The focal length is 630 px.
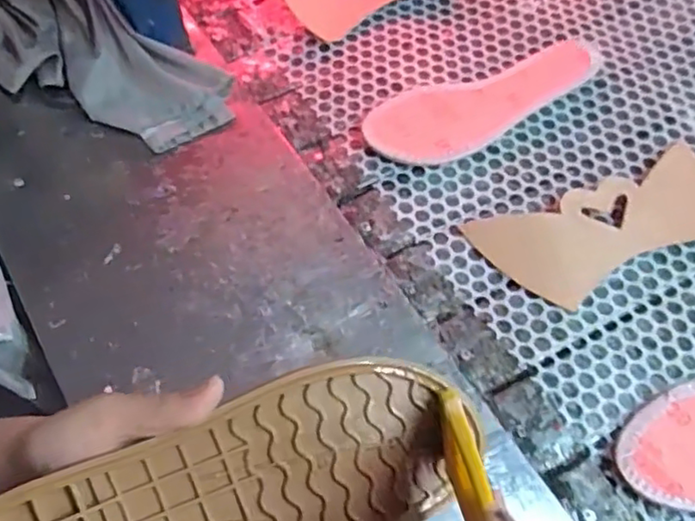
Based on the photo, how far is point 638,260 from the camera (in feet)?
1.689

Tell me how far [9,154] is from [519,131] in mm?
429

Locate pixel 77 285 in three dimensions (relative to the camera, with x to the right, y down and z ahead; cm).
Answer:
(-19.6, 1.8, 44.6)

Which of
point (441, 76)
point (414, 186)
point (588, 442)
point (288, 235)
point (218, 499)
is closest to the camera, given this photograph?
point (218, 499)

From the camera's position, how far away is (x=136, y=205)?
1.599 feet

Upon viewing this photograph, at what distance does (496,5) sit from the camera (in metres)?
0.671

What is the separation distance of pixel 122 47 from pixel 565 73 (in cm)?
39.2

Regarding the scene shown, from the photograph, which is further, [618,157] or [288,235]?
[618,157]

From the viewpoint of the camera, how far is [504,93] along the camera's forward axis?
598mm

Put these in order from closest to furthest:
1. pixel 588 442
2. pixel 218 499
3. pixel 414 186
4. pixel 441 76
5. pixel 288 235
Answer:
pixel 218 499 → pixel 588 442 → pixel 288 235 → pixel 414 186 → pixel 441 76

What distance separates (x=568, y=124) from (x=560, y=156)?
3.7cm

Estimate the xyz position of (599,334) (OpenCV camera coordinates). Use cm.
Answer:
(18.4, 5.6, 47.9)

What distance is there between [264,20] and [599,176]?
1.142ft

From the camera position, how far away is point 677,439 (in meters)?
0.433

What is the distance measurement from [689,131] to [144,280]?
47.7 centimetres

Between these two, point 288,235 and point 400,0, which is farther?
point 400,0

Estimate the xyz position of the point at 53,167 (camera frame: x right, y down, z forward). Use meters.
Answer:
(-0.237, -0.074, 0.508)

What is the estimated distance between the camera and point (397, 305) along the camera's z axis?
0.451 m

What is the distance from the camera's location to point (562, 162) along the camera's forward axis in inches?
22.37

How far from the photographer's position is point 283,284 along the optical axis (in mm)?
455

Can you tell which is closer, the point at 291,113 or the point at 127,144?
the point at 127,144

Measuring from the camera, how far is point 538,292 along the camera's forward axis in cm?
49.5

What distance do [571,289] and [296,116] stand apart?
0.277 metres
